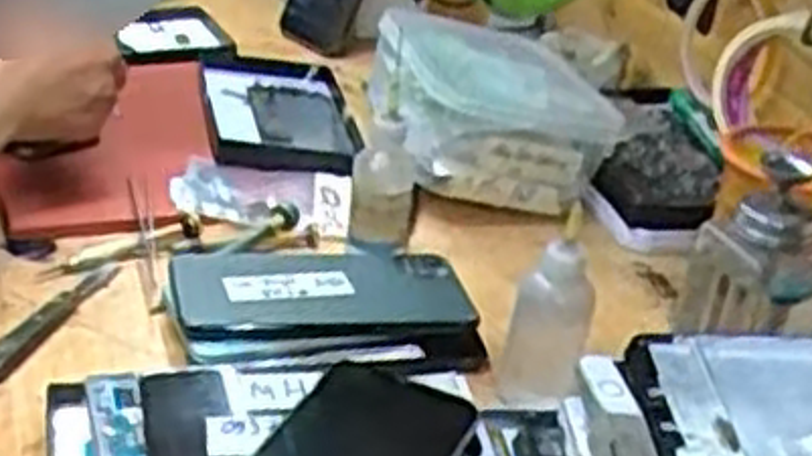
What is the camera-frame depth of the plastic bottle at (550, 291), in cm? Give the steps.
Opposite edges: (579, 199), (524, 406)
Real size parallel to the image plane ≈ 10.2 cm
Apparent size = √((579 − 524)² + (406 − 199)²) = 214 px
Focal length ≈ 1310 px
Depth = focal length × real size ÷ apparent size = 1310 × 10.2 ÷ 214 = 62.4 cm
